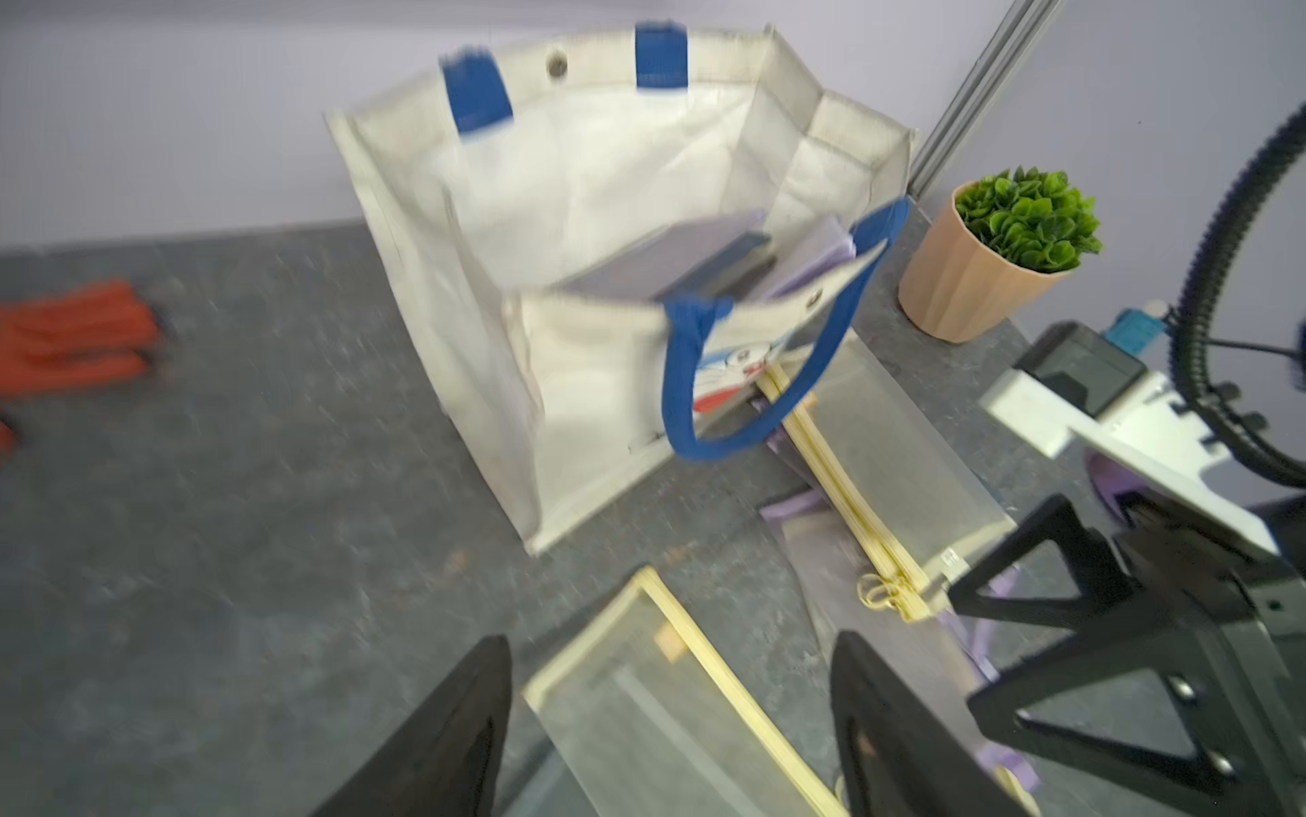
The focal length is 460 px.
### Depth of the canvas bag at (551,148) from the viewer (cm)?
32.4cm

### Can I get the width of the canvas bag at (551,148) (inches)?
13.6in

